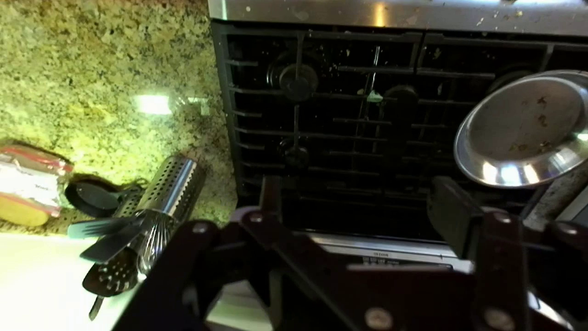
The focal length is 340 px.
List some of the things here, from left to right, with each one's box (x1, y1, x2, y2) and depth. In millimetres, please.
- plastic food bag: [0, 143, 73, 226], 874 mm
- small black pan: [64, 179, 142, 217], 963 mm
- black slotted spoon: [82, 247, 138, 320], 757 mm
- perforated metal utensil holder: [113, 191, 145, 253], 890 mm
- perforated metal utensil holder: [137, 155, 206, 223], 786 mm
- black gas stove: [212, 21, 588, 241], 709 mm
- silver metal pan: [454, 70, 588, 188], 666 mm

